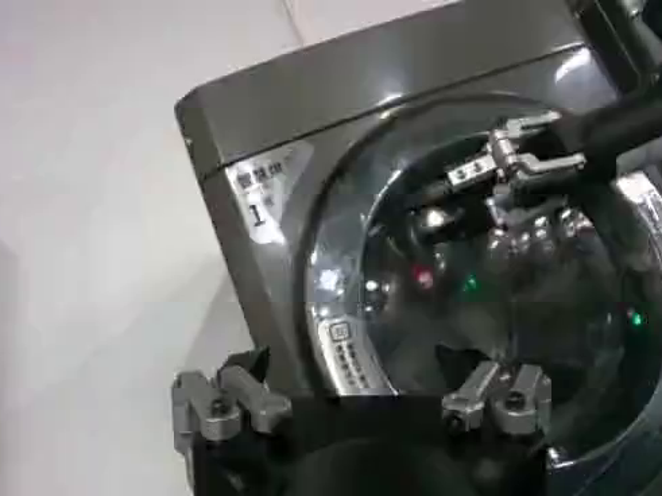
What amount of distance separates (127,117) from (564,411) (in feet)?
5.331

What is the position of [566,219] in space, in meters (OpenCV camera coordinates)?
(0.364, -0.045, 0.680)

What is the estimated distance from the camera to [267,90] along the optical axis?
669 mm

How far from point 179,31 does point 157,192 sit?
0.663 m

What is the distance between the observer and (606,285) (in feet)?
2.130

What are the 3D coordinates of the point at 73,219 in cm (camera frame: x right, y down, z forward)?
(-87.5, -9.8, 151.8)

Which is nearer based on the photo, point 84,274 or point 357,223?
point 357,223

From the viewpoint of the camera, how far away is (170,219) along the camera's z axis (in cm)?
153.0

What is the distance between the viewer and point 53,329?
142.2 cm

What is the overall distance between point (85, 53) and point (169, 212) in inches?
28.60

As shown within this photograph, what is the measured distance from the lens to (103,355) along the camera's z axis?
1.408 m

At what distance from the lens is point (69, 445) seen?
4.385 ft

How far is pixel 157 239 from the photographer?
1511 mm

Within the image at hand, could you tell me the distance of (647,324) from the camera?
615mm

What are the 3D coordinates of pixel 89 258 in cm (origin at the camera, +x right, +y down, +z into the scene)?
(-80.4, 3.4, 148.7)

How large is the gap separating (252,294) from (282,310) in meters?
0.052

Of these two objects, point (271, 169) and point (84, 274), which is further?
point (84, 274)

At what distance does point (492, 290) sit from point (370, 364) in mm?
242

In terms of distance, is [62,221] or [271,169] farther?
[62,221]

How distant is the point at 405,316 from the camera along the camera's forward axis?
2.086ft

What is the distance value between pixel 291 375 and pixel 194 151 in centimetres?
36.3
